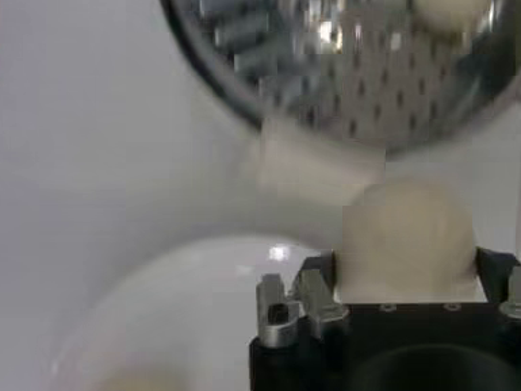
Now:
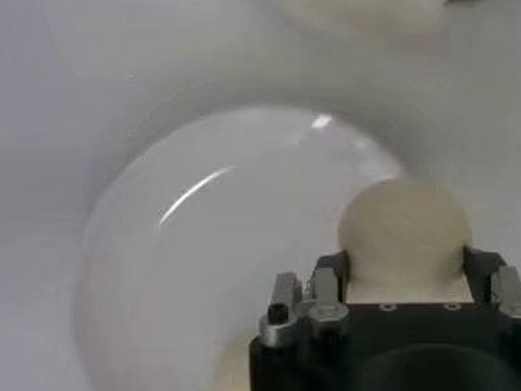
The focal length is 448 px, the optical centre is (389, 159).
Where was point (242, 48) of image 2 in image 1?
[206, 177]
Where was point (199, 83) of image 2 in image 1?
[165, 212]
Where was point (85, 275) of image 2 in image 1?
out of view
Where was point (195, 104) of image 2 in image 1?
[161, 233]
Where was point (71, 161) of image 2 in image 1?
[41, 295]
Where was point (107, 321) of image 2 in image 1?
out of view
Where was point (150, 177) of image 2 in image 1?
[117, 308]
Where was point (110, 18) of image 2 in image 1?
[82, 159]
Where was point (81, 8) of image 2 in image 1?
[56, 152]
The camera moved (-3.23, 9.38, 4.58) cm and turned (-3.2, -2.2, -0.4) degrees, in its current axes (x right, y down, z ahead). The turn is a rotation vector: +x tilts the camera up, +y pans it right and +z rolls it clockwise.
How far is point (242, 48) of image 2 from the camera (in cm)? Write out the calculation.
In image 1: (206, 177)
Lens distortion: small
Corrected for the turn = (206, 177) rotated by (3.2, 2.2, 0.4) degrees = (226, 151)
Shift in y = 151 − 48 = 103 px
Pixels from centre = 151 − 159 = -8 px
Depth = (focal length × move down − pixels from centre × move ahead) ÷ shift = (448 × 9.38 − (-8) × 4.58) ÷ 103 = (4202.24 − (-36.64)) ÷ 103 = 4238.88 ÷ 103 = 41.2 cm
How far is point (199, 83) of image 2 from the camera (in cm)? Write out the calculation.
In image 1: (165, 212)
Lens distortion: small
Corrected for the turn = (165, 212) rotated by (3.2, 2.2, 0.4) degrees = (187, 185)
Shift in y = 185 − 83 = 102 px
Pixels from centre = 185 − 159 = 26 px
Depth = (focal length × move down − pixels from centre × move ahead) ÷ shift = (448 × 9.38 − 26 × 4.58) ÷ 102 = (4202.24 − 119.08) ÷ 102 = 4083.16 ÷ 102 = 40.0 cm
